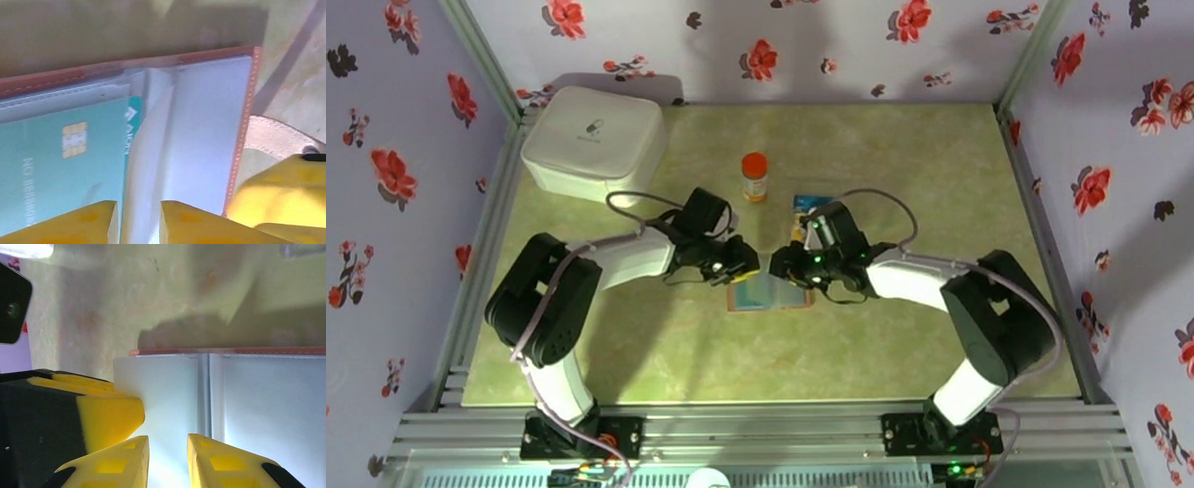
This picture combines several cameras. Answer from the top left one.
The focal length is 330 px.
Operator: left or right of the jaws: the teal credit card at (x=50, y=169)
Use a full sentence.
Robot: Aligning the TCP with the teal credit card at (x=50, y=169) requires a shift to the left.
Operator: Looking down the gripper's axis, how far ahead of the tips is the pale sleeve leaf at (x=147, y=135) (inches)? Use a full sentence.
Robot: Looking down the gripper's axis, the fingertips are behind the pale sleeve leaf at (x=147, y=135) by 1.4 in.
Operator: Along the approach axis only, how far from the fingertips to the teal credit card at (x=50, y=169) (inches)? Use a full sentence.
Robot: Ignoring sideways offset, the teal credit card at (x=50, y=169) is ahead of the fingertips along the approach axis by 0.3 in.
